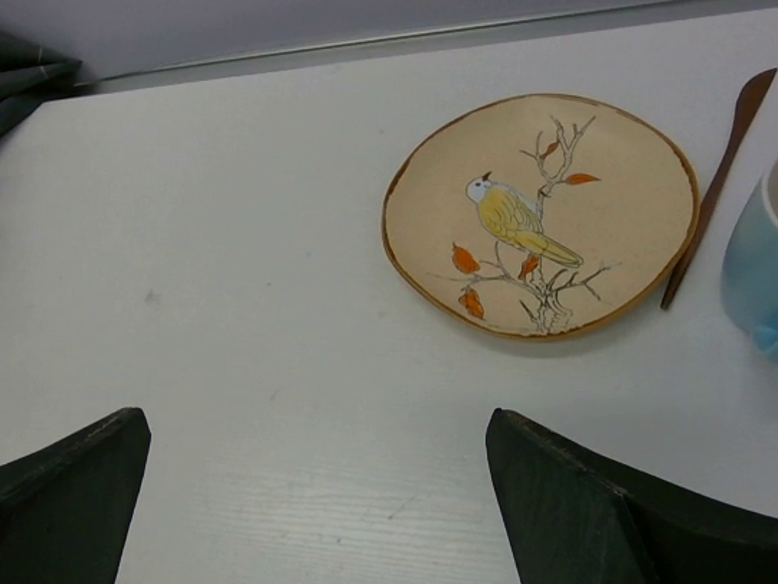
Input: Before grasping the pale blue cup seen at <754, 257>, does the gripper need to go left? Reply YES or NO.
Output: NO
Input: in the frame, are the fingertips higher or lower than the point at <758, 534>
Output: higher
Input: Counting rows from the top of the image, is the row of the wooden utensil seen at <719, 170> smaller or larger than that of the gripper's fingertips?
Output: smaller
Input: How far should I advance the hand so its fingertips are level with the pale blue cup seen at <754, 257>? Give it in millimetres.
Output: 137 millimetres
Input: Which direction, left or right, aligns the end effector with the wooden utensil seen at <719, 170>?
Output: right
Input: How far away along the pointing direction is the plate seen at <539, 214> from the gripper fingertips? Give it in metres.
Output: 0.25 metres
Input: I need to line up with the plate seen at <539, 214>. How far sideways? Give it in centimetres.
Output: right: 16 centimetres
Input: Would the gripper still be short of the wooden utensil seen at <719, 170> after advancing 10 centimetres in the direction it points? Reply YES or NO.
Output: YES
